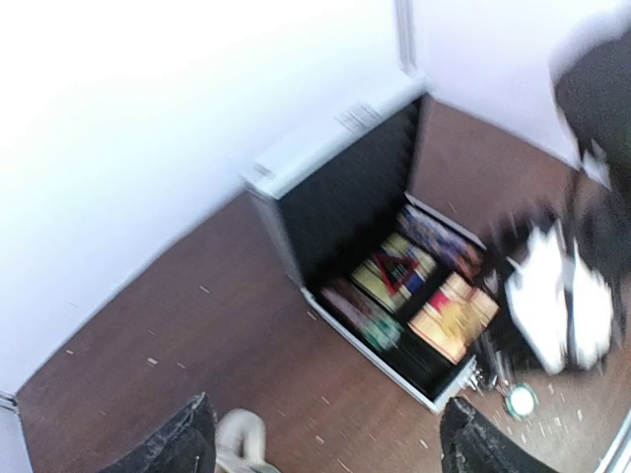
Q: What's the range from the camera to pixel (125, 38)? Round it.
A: Roughly 33 centimetres from the viewpoint.
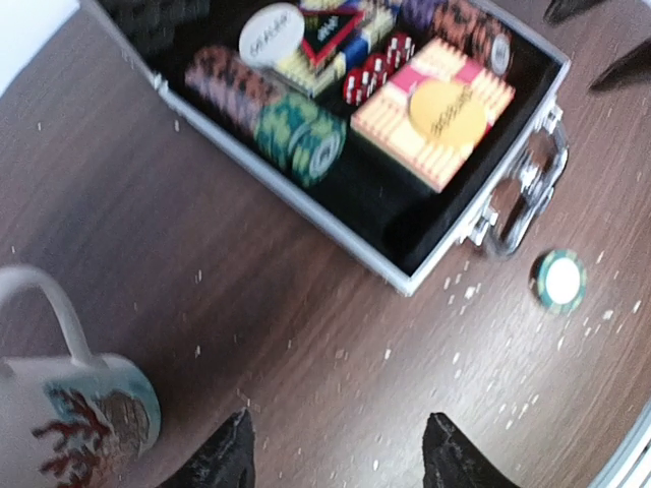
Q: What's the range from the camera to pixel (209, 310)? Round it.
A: Roughly 20 centimetres from the viewpoint.
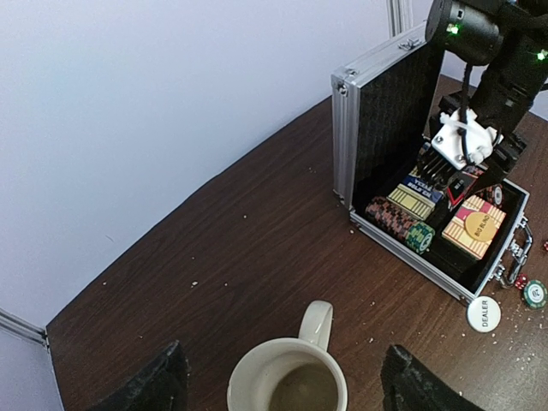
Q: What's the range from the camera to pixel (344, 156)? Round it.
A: Roughly 31 centimetres from the viewpoint.
